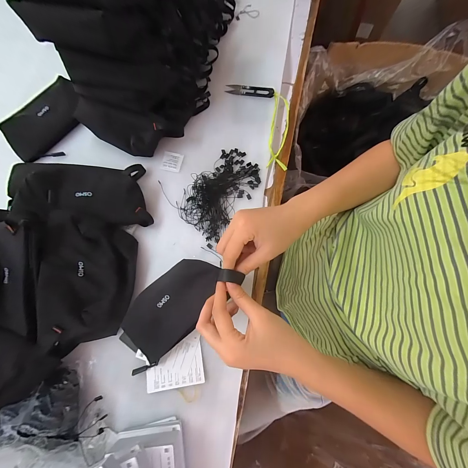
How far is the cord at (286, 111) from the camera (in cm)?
44.4
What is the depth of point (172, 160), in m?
0.444
